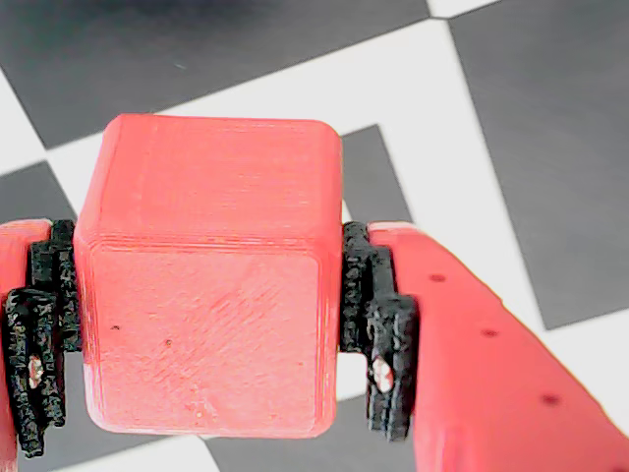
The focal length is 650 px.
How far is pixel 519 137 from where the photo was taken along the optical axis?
16.7 centimetres

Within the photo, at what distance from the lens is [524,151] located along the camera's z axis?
168 millimetres
